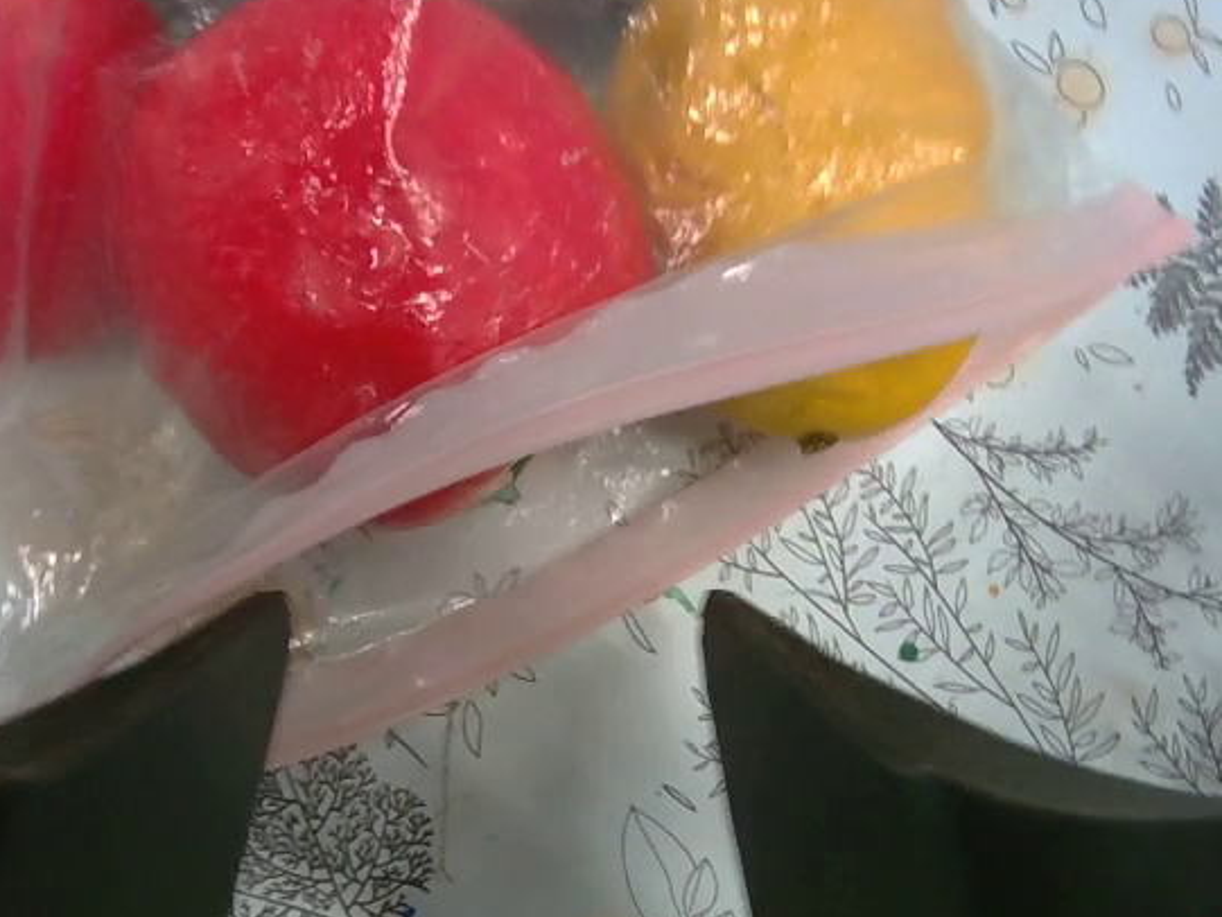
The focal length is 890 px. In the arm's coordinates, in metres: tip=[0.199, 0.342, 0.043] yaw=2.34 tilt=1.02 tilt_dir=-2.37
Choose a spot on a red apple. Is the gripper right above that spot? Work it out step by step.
Red apple: pixel (371, 190)
Spot straight below the gripper: (493, 617)
Gap right in the picture ≈ -0.017 m
Gap up in the picture ≈ 0.058 m
Picture right, in the arm's axes = (cos(yaw), sin(yaw)) = (cos(2.34), sin(2.34)) = (-0.696, 0.718)
Picture up, in the arm's axes = (-sin(yaw), cos(yaw)) = (-0.718, -0.696)
Move = gap right * picture right + gap up * picture up = -0.017 * (-0.696, 0.718) + 0.058 * (-0.718, -0.696) = (-0.030, -0.053) m
New position = tip + move = (0.199, 0.342) + (-0.030, -0.053) = (0.169, 0.289) m
Distance to move = sqrt((-0.030)^2 + (-0.053)^2) = 0.061 m
Lined up (within 0.02 m)? 0.061 >= 0.02, so no
